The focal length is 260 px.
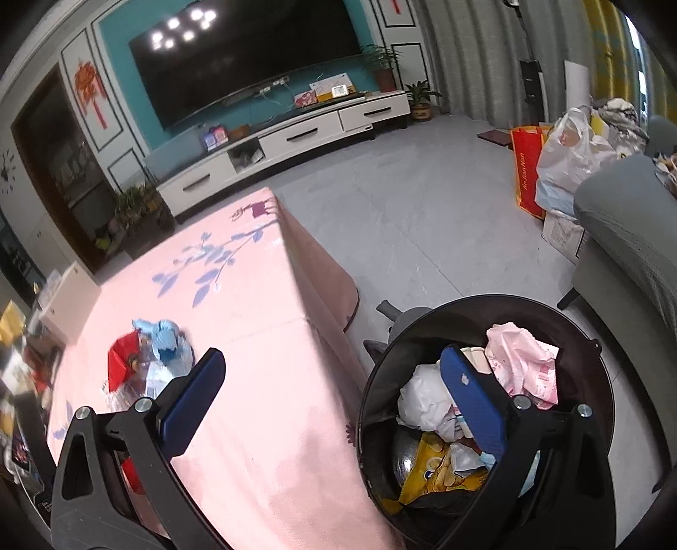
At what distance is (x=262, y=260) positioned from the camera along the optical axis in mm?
351

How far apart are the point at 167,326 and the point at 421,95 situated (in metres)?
2.486

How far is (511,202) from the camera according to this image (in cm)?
90.9

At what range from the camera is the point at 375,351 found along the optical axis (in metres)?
0.394

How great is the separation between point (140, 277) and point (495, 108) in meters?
2.394

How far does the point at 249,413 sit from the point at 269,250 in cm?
22.9

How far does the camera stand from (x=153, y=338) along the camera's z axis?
264 mm

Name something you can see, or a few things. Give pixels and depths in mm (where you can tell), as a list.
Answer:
- yellow snack bag (431,470): 209 mm
- black trash bin (593,360)
- grey tiled floor (423,203): 1058 mm
- dark television (253,59): 1358 mm
- red bag (527,173): 740 mm
- grey sofa (626,236)

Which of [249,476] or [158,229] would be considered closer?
[249,476]

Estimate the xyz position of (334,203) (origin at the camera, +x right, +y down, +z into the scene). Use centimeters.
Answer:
(-0.3, -34.8, 124.7)

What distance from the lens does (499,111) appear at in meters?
1.450

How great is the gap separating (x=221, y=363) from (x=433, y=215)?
1.022 m

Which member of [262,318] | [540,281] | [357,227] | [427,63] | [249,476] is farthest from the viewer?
[427,63]

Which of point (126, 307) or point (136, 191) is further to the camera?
point (136, 191)

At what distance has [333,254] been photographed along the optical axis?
973mm

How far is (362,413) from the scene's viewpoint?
0.169 m

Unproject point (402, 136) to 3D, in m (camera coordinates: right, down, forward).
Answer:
(0.506, -1.050, 1.736)

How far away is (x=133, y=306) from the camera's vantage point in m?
0.382
